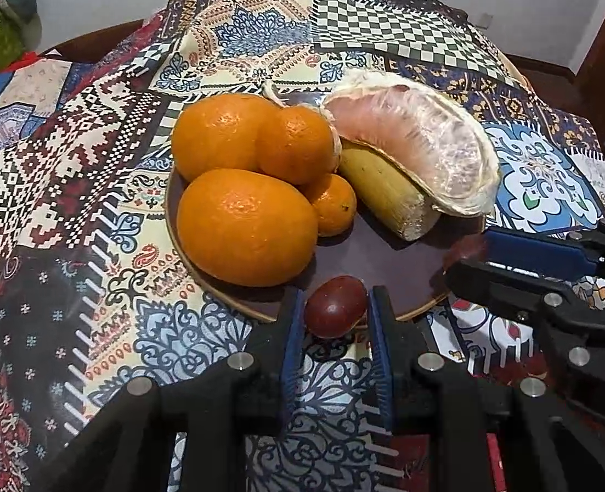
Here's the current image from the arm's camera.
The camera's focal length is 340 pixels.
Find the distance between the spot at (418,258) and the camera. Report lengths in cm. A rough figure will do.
18

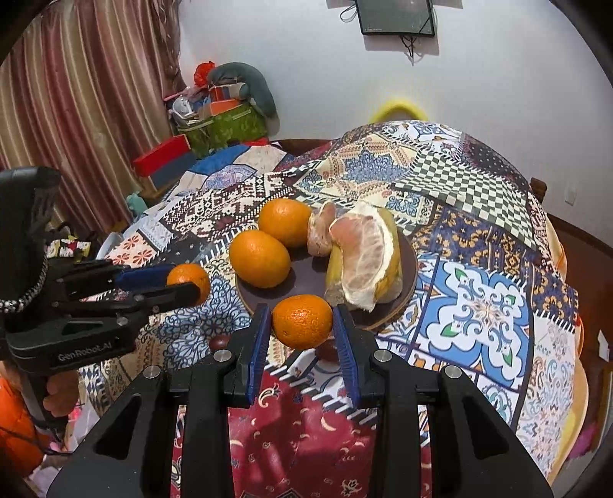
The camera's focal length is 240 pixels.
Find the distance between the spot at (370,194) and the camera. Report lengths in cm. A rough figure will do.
36

